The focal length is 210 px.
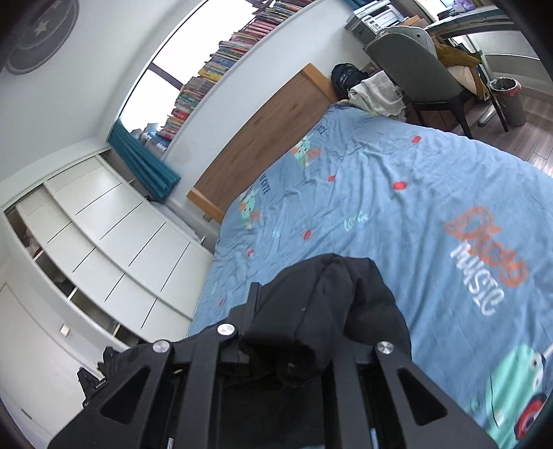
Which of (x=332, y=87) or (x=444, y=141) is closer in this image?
(x=444, y=141)

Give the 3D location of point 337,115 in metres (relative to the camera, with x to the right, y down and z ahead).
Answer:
(0.414, -0.762, 1.181)

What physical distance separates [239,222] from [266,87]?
1.06 meters

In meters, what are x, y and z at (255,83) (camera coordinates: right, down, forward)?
(-0.139, -1.141, 1.330)

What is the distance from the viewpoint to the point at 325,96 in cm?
130.4

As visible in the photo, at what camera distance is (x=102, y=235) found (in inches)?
45.41

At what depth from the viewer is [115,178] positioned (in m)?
1.51

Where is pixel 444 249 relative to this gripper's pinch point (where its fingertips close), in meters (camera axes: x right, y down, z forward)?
(0.304, -0.006, 0.157)

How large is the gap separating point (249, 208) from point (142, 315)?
104.7 centimetres

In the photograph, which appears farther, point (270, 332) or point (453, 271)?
point (453, 271)

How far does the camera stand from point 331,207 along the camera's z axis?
0.72 m

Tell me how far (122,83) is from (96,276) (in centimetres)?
176.6

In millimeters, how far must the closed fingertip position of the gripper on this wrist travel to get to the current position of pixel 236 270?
960

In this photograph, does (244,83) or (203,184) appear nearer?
(244,83)

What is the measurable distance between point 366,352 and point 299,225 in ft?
2.52

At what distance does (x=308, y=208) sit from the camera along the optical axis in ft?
2.85

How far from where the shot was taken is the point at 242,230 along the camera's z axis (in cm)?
140.3

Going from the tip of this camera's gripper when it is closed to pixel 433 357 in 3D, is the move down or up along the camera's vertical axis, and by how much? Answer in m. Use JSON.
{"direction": "down", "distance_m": 0.141}

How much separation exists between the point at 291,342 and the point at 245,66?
1.79 m

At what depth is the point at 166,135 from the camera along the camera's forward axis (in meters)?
1.62

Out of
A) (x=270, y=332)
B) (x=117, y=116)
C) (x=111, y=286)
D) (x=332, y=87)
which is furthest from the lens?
(x=117, y=116)

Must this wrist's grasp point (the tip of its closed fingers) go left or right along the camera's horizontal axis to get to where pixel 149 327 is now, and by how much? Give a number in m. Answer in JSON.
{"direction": "left", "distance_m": 0.810}

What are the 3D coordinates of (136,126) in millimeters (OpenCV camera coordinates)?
(-1421, -1100, 1648)

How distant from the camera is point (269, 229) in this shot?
1059 mm

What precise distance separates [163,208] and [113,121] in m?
1.11

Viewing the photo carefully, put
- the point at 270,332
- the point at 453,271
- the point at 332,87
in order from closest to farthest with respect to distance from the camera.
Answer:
the point at 270,332
the point at 453,271
the point at 332,87

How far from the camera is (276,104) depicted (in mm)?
1384
